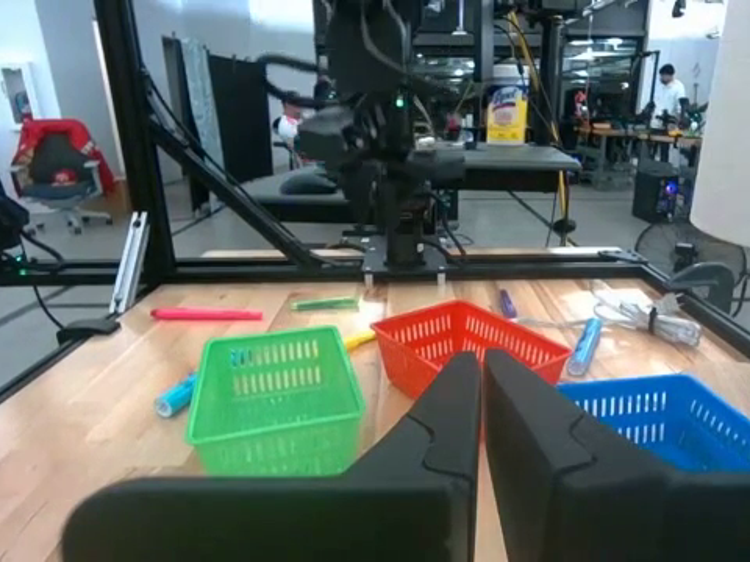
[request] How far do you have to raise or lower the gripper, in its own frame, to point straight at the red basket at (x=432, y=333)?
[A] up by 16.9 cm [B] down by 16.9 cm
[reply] B
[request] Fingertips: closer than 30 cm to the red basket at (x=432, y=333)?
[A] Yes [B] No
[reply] B
